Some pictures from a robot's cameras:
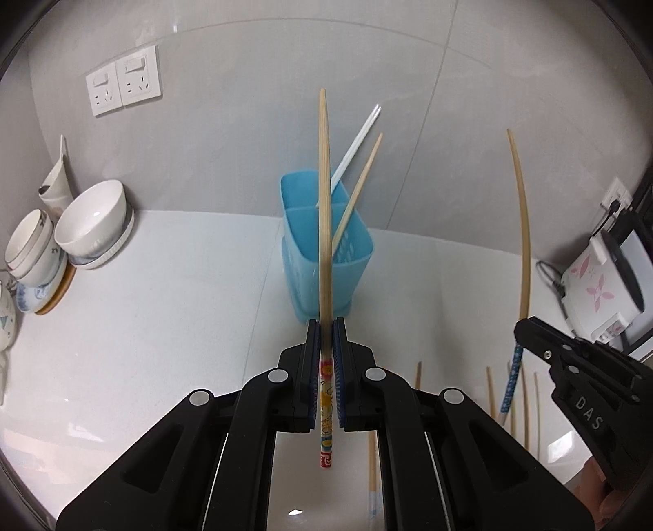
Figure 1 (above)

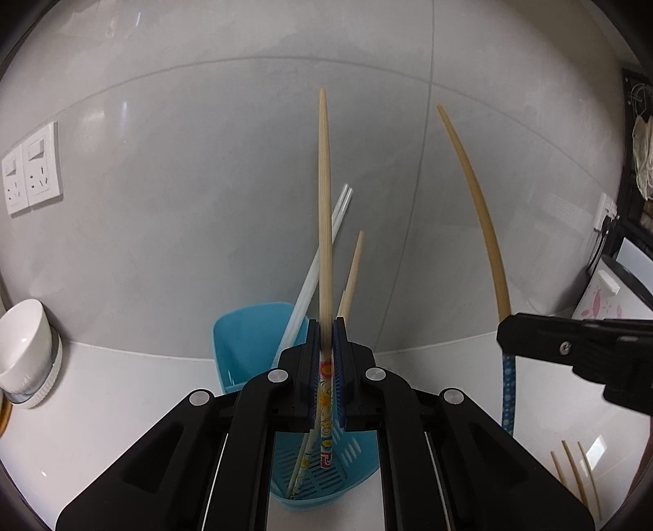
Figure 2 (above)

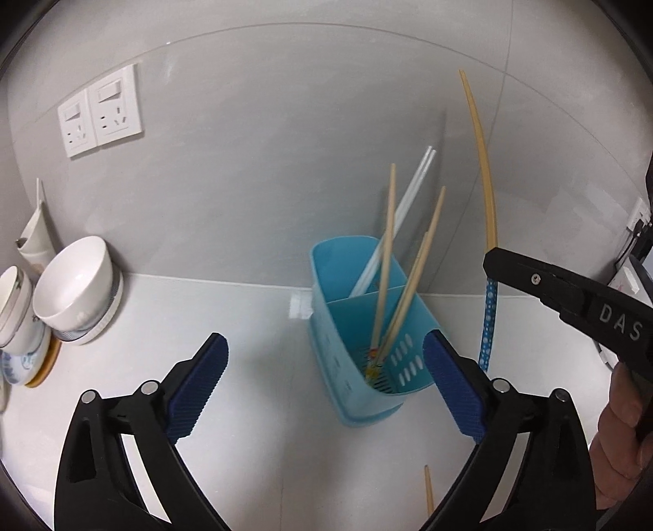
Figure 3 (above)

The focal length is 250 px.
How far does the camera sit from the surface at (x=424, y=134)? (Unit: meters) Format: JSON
{"answer_m": 0.212}
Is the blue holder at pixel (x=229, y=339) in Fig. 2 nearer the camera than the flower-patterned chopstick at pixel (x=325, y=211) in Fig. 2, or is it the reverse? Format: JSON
{"answer": "flower-patterned chopstick"}
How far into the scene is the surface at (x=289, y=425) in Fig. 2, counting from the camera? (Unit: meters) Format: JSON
{"answer_m": 0.066}
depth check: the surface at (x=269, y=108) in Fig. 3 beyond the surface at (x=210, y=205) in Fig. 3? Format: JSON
{"answer": false}
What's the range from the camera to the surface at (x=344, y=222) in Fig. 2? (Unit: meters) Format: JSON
{"answer_m": 0.229}
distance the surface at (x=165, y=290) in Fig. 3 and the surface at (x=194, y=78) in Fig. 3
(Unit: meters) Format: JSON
{"answer_m": 0.316}
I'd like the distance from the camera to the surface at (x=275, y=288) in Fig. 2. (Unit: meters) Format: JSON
{"answer_m": 0.256}
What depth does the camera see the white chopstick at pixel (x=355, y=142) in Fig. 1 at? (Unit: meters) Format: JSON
{"answer_m": 0.296}
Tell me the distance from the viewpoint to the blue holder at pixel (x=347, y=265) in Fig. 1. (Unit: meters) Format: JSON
{"answer_m": 0.235}
